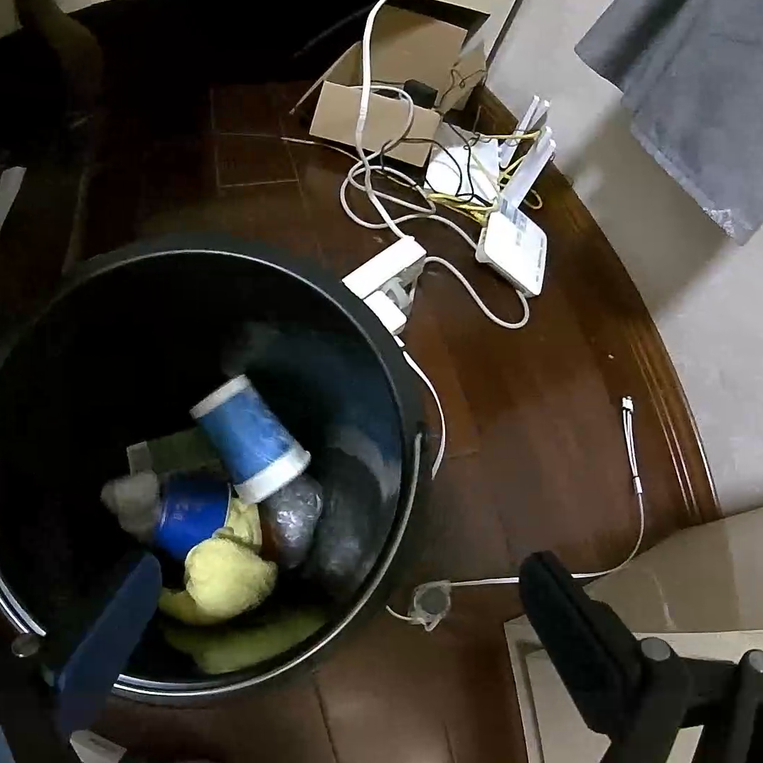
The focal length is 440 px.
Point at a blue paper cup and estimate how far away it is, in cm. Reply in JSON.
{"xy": [261, 456], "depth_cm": 30.1}
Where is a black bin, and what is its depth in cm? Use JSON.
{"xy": [154, 321], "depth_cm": 26.6}
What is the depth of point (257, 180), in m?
0.57
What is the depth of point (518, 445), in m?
0.49
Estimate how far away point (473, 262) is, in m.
0.57
